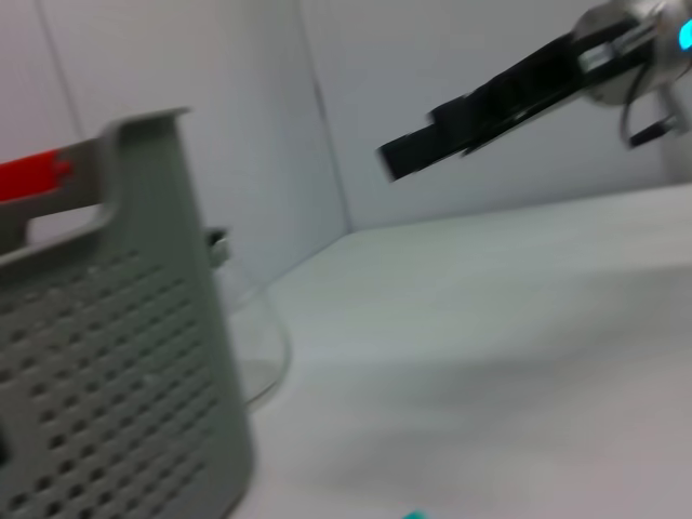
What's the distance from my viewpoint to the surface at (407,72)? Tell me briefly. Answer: Roughly 817 mm from the viewpoint.
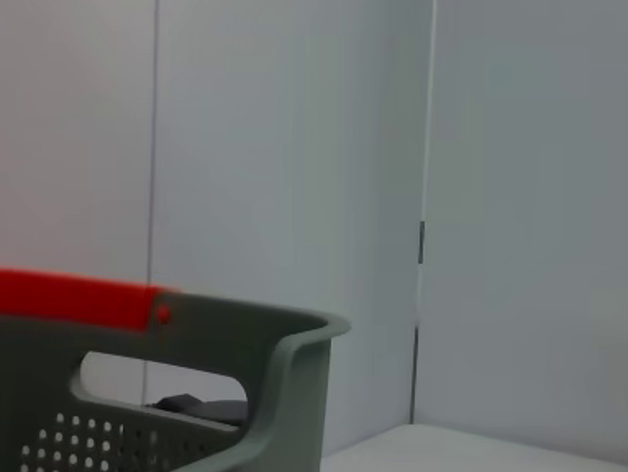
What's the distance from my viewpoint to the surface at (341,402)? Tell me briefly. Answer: Roughly 905 mm from the viewpoint.
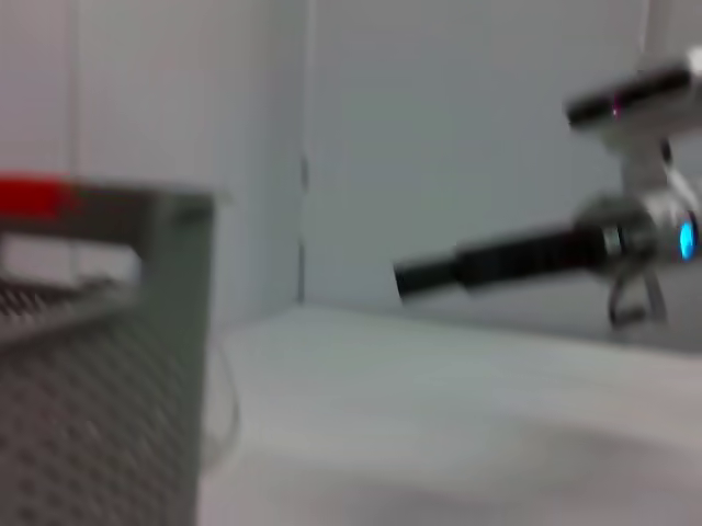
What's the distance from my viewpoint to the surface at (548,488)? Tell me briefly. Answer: Roughly 429 mm from the viewpoint.
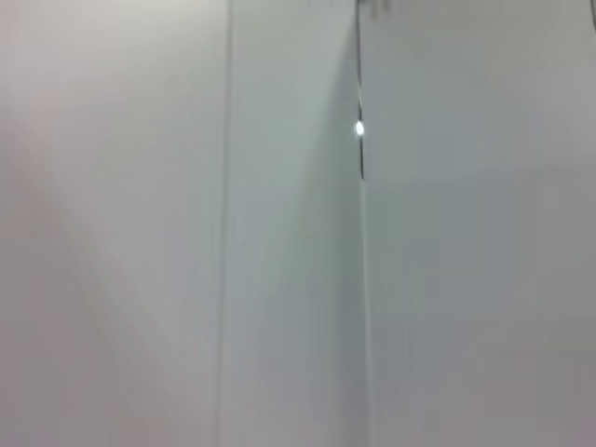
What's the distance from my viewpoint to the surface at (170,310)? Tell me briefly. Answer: Roughly 541 mm from the viewpoint.
